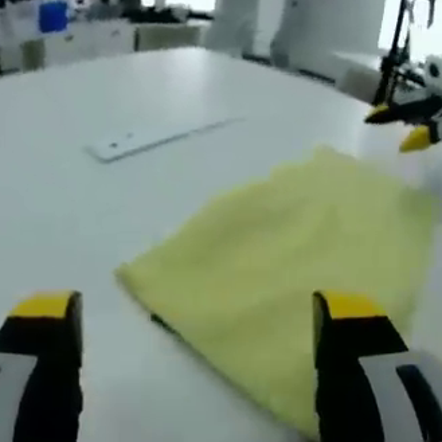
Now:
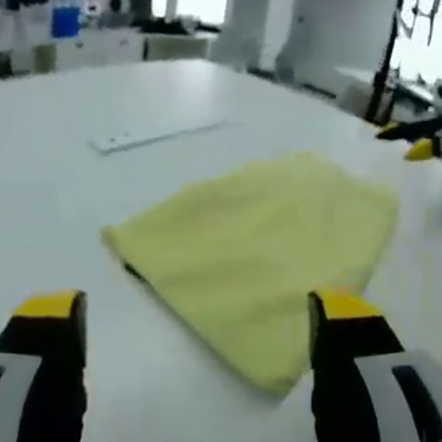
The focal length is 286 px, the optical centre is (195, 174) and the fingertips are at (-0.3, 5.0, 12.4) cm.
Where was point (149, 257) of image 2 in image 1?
[176, 300]
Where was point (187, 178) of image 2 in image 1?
[207, 188]
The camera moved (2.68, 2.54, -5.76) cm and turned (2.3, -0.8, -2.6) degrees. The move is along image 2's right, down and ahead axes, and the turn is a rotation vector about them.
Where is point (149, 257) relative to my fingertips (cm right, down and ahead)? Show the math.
Match in image 1: (176, 300)
Lens distortion: too large to triangulate
Depth ≈ 24.3 cm
Right of the camera ≈ -4.0 cm
Down from the camera ≈ 7.3 cm
From the fingertips = (right, down, depth) - fingertips = (-4.0, 7.3, 24.3) - (-0.3, 5.0, 12.4) = (-3.7, 2.3, 11.9) cm
Would the fingertips close on that exact spot? no
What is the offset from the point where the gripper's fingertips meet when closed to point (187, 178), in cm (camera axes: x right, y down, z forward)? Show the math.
Match in image 1: (207, 188)
Lens distortion: small
Without the rotation = (207, 188) rotated by (-2.3, 0.8, 2.6) degrees = (210, 200)
Disparity in x = 210 - 187 = 23 px
Pixels from centre = 210 - 195 = 15 px
Depth = (focal length * move right - pixels from centre * move ahead) / disparity = (286 * 2.68 - 15 * (-5.76)) / 23 = (766.48 - (-86.4)) / 23 = 852.88 / 23 = 37.1 cm
Right of the camera = (x - centre x) * depth / focal length = (187 - 195) * 37.1 / 286 = -1.0 cm
Down from the camera = (y - centre y) * depth / focal length = (178 - 174) * 37.1 / 286 = 0.5 cm
From the fingertips = (right, down, depth) - fingertips = (-1.0, 0.5, 37.1) - (-0.3, 5.0, 12.4) = (-0.7, -4.5, 24.7) cm
Would the fingertips close on that exact spot? no
